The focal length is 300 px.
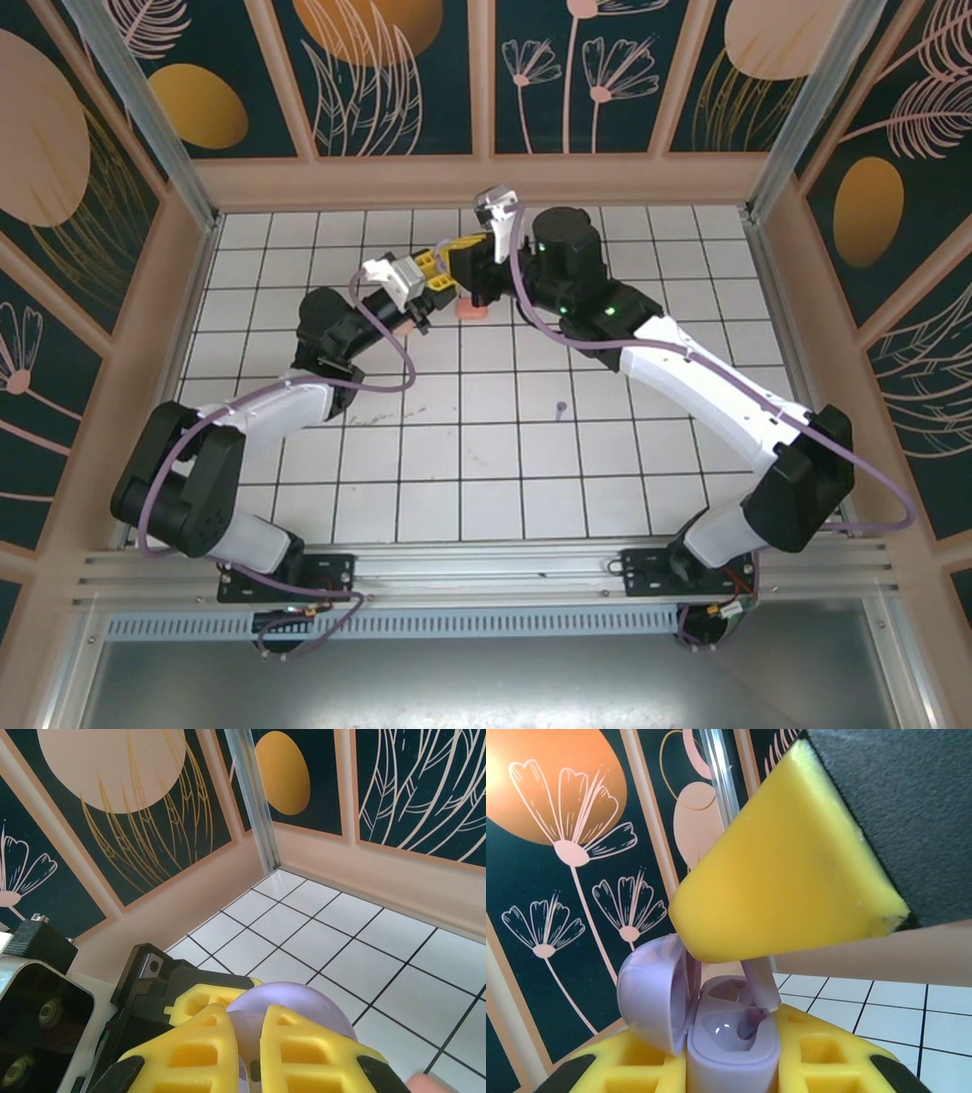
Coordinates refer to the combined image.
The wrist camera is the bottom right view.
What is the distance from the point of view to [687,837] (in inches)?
27.59

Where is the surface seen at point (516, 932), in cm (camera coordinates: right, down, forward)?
(-29.7, 2.8, 41.9)

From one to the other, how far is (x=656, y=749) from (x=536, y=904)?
0.42 metres

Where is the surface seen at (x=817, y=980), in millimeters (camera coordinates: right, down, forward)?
(216, 162, 718)

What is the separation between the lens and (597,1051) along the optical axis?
2.50 inches

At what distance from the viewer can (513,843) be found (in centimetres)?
42.2

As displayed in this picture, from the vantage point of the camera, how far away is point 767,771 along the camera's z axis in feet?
2.38

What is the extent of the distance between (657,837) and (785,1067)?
0.62 meters

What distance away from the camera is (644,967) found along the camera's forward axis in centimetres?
6.4

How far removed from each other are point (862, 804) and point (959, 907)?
0.069 feet

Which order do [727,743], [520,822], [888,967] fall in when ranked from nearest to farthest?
1. [520,822]
2. [888,967]
3. [727,743]

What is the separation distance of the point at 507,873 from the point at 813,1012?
0.57 m

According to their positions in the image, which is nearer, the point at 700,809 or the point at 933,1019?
the point at 933,1019

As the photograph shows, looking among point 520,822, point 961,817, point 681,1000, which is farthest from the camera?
point 520,822

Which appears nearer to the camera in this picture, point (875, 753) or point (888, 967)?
point (875, 753)

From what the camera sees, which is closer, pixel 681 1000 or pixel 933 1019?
pixel 681 1000

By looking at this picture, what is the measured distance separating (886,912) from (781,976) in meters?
0.77

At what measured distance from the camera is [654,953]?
69 mm

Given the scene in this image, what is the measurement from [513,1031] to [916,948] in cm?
75.8

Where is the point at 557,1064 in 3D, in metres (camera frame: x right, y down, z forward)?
(-0.257, 0.230, 0.450)

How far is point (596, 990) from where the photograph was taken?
50.5cm

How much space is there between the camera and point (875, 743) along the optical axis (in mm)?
43

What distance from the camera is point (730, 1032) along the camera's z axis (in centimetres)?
6.7
